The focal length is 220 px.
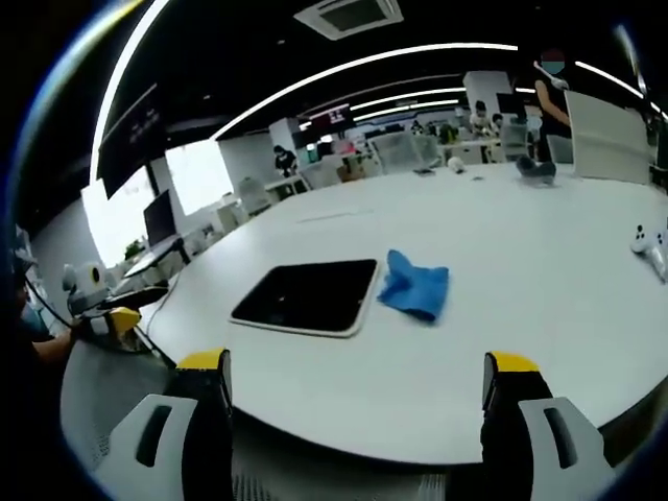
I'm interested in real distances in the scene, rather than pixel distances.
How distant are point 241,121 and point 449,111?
547.5cm

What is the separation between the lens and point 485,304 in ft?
0.71

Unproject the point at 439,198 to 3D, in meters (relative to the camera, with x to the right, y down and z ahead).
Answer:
(0.267, -0.164, 0.583)

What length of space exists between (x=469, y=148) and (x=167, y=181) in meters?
5.92

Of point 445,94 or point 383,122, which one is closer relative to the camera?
point 445,94

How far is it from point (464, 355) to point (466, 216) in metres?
0.35

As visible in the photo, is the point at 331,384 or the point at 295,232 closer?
the point at 331,384

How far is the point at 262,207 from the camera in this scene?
11.750ft

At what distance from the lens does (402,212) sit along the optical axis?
55.3cm

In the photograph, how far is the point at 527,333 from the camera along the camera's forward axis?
159mm

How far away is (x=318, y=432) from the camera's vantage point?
0.14 m

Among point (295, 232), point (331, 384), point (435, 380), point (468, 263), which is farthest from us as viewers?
point (295, 232)

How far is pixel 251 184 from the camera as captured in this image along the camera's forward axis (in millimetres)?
3651

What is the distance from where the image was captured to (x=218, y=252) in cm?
74.6

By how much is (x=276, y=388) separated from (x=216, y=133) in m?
6.32

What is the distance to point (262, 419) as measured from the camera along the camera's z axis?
161 mm

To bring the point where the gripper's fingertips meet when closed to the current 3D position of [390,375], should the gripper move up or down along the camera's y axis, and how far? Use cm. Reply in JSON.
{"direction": "down", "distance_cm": 5.6}

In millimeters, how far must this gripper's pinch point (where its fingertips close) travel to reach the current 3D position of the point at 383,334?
110

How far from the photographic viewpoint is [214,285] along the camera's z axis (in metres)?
0.47

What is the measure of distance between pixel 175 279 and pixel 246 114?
16.879ft

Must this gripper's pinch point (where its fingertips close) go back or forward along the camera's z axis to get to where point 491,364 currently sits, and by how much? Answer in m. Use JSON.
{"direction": "back", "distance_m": 0.050}

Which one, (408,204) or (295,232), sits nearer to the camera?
(408,204)

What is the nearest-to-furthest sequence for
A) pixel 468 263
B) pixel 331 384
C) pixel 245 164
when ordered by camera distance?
1. pixel 331 384
2. pixel 468 263
3. pixel 245 164

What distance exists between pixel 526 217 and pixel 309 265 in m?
0.47

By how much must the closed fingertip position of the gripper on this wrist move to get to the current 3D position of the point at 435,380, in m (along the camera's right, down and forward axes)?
(0.067, 0.054, 0.034)

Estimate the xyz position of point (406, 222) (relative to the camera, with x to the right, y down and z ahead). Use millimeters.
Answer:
(135, -75, 486)

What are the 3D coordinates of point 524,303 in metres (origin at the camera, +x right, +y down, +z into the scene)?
(0.205, 0.055, 0.191)
